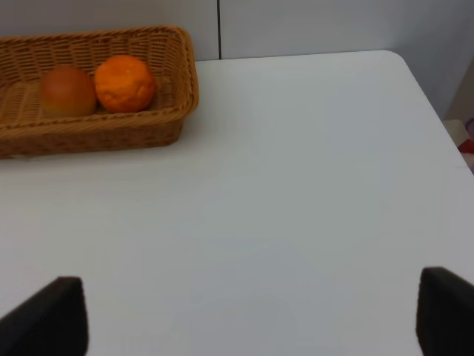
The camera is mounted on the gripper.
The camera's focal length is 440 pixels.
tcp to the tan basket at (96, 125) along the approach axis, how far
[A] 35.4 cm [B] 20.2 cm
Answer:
[A]
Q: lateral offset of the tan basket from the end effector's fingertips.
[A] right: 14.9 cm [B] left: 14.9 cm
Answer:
[B]
